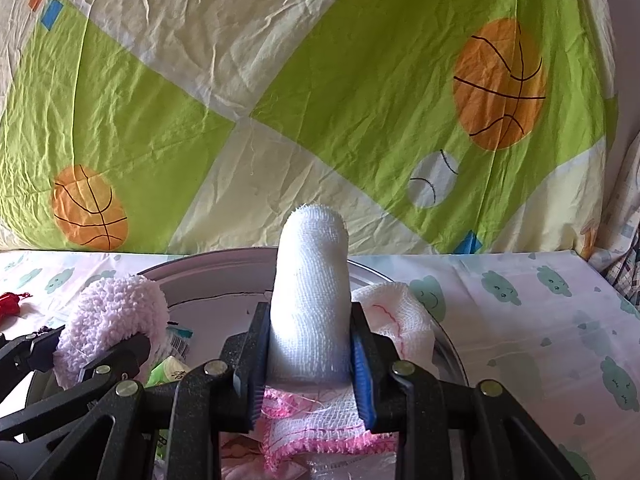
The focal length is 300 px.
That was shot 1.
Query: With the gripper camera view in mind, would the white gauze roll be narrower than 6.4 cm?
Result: yes
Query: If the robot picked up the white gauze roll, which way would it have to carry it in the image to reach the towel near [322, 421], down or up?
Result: down
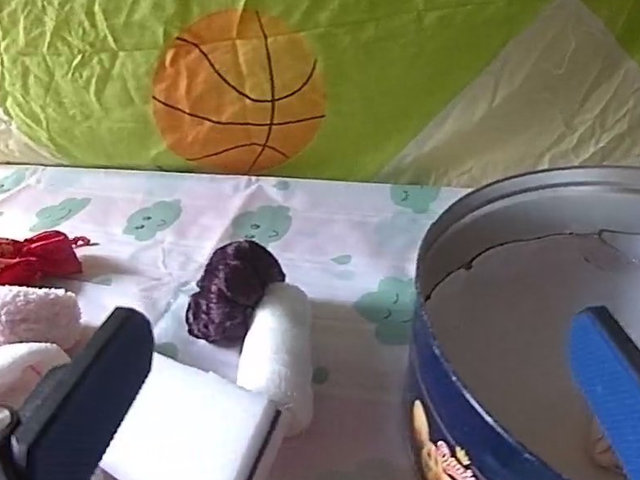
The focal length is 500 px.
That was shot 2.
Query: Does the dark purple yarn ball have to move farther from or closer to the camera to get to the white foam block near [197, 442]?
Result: closer
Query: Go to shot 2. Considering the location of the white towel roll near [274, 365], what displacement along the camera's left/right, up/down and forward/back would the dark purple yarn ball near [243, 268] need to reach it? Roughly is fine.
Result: right 2 cm / down 3 cm / back 4 cm
